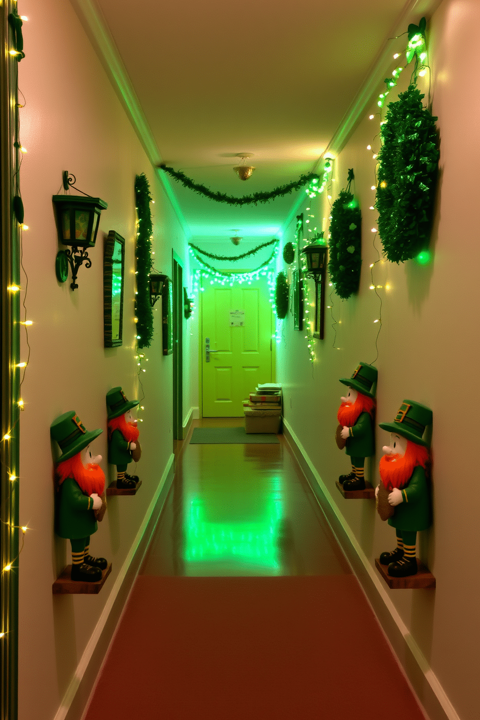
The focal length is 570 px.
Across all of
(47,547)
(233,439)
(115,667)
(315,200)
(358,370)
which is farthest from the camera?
(233,439)

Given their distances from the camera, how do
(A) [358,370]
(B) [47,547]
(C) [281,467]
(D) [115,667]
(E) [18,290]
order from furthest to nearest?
(C) [281,467]
(A) [358,370]
(D) [115,667]
(B) [47,547]
(E) [18,290]

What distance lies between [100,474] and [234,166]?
3116 millimetres

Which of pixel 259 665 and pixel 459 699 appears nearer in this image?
pixel 459 699

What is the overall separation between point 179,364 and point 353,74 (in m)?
4.60

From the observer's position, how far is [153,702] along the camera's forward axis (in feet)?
7.18

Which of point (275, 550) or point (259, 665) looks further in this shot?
point (275, 550)

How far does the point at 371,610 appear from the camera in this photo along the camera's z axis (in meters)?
2.88

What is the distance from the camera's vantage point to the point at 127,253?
318 cm

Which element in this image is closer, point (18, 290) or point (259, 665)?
point (18, 290)

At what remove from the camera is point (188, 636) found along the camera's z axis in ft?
8.70

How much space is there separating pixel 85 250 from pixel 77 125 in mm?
525

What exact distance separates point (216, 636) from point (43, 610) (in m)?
1.13

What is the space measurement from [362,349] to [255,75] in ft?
5.04

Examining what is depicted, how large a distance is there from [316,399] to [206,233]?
3983mm

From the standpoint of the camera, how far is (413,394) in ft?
7.67

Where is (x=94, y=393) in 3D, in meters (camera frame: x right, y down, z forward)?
(-0.63, 0.15, 2.47)

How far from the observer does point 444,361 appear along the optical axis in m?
1.99

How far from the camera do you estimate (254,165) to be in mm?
4446

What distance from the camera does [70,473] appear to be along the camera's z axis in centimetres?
192

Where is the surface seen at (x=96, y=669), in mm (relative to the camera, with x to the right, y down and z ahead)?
(-582, 1257, 2336)

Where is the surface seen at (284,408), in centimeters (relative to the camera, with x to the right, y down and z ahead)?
(59, 63, 751)

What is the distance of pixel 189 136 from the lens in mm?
3718
